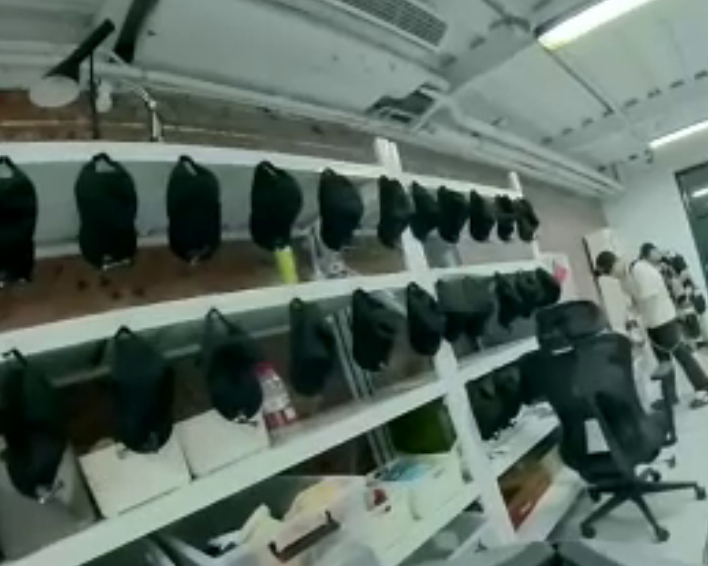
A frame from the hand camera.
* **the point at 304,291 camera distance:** 1.27 metres.
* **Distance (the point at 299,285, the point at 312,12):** 1.18 metres.
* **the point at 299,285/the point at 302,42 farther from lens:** The point at 302,42.
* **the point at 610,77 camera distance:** 2.66 metres.
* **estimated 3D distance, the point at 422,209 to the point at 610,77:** 2.35 metres.
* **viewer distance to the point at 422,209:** 1.63 metres.
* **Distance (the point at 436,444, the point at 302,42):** 1.81 metres.
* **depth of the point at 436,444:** 1.71 metres.
